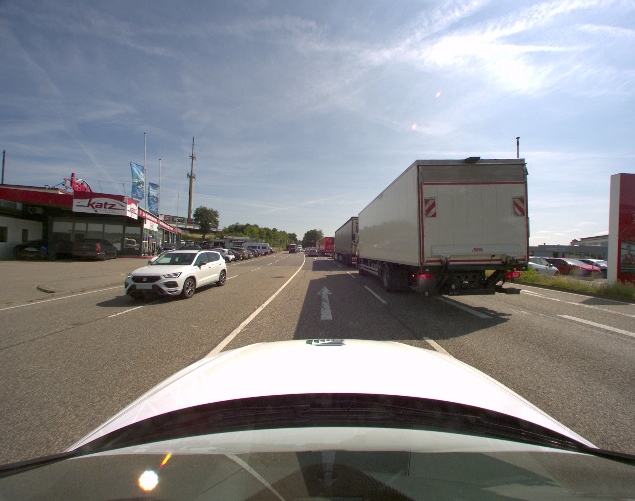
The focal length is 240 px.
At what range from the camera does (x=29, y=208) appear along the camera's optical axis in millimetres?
19391

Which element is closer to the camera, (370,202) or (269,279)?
(370,202)

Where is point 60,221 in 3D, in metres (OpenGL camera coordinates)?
(-22.61, 2.39, -20.53)

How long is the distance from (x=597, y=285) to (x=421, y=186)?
8055 millimetres

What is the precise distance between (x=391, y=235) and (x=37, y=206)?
1140 inches

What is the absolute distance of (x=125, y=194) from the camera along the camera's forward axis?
720 inches

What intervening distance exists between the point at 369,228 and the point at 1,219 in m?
24.2

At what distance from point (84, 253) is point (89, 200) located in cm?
393

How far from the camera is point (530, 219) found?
548cm

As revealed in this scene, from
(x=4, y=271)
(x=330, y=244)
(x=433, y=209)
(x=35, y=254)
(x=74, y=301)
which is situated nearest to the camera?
(x=433, y=209)

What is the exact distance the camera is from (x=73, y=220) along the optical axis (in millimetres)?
20991

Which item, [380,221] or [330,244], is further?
[330,244]

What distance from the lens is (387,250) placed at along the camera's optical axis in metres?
8.10

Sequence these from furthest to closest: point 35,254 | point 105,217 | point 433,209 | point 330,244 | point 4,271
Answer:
point 330,244, point 105,217, point 35,254, point 4,271, point 433,209

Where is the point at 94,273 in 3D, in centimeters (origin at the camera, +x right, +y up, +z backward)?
(-1278, -138, -1333)

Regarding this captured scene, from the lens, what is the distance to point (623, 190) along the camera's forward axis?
8.51 metres

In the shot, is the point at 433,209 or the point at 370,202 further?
the point at 370,202

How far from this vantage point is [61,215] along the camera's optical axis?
2065 cm

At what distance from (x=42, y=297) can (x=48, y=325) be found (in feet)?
14.3

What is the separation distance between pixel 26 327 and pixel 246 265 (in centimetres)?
1833

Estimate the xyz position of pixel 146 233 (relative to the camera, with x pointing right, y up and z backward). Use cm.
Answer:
(-1881, 166, -2542)

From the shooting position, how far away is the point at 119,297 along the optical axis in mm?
8066

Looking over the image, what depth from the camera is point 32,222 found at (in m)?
18.8
